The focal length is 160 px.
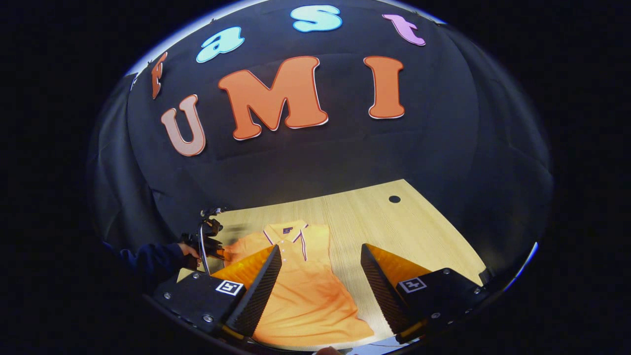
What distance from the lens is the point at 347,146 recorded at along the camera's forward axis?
1.925 feet

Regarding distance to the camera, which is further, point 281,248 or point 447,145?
point 447,145

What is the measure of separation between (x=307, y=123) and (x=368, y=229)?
46.7 centimetres

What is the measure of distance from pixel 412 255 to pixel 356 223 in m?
0.249

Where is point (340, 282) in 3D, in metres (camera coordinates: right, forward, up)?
(0.065, 0.345, -0.307)

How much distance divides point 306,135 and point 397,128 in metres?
0.373

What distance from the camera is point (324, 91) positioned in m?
0.443

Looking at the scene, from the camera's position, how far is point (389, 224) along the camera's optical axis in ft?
1.665

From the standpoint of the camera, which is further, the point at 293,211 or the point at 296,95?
the point at 293,211

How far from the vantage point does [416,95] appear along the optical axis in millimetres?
454

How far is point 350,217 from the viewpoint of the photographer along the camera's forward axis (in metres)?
0.579

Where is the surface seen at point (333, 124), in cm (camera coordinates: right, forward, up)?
(5.9, 52.4, 22.9)

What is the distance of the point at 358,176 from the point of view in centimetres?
68.6

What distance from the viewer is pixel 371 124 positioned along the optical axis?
21.06 inches

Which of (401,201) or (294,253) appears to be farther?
(401,201)

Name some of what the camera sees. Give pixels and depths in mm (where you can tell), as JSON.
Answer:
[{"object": "dark sleeve", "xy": [157, 256]}, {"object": "shirt", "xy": [305, 291], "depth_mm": 328}]

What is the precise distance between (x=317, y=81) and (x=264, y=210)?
63.3 cm

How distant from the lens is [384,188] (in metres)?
0.714
